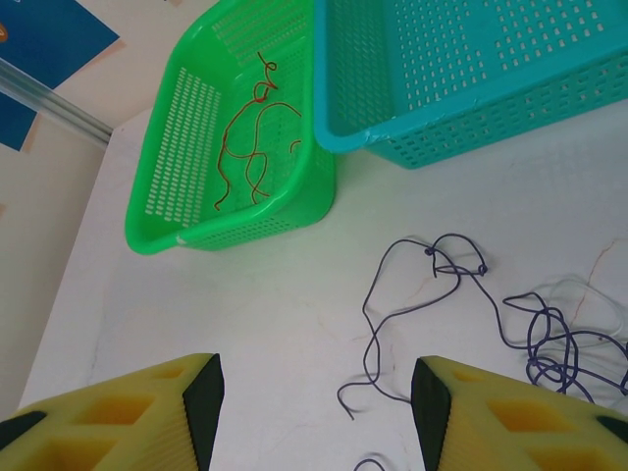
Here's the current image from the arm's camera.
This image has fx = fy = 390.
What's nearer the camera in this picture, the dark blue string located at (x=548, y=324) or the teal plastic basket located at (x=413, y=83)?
The dark blue string
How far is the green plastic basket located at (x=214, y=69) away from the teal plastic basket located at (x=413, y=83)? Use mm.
Around 334 millimeters
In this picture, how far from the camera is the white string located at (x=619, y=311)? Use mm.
Around 238 millimeters
